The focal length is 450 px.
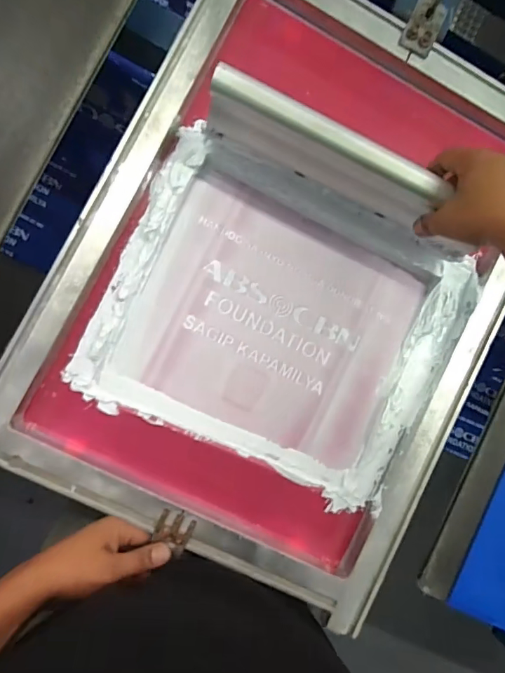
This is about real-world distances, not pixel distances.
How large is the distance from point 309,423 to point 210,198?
286 mm

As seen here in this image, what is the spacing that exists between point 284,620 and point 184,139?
49.4 centimetres

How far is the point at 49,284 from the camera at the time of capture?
0.472 metres

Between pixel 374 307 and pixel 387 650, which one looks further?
pixel 387 650

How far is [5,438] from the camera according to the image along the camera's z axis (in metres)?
0.459

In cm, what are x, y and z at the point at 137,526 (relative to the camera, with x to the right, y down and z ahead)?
(-12.2, 20.0, 47.4)

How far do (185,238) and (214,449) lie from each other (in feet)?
0.797

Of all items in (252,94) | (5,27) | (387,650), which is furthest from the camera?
(387,650)

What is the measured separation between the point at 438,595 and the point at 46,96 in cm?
73.3

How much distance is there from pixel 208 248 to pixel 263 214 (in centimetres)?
7.6

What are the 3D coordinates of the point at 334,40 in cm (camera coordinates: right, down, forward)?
(9.4, -34.3, 51.9)

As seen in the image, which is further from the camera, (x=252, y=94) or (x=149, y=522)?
(x=149, y=522)

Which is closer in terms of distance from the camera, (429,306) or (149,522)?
(149,522)

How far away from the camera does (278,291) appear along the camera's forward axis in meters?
0.528

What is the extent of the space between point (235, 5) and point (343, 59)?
0.135 metres

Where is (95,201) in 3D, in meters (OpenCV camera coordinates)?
(-0.167, -0.143, 0.476)

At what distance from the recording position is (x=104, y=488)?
48.3 centimetres

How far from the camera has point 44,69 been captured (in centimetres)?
48.2

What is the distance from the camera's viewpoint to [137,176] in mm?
478

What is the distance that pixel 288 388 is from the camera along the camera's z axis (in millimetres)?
527

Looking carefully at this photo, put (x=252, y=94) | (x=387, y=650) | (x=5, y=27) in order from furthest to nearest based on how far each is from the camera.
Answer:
(x=387, y=650) > (x=5, y=27) > (x=252, y=94)

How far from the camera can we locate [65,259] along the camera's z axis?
475mm

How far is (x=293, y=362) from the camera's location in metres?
0.527
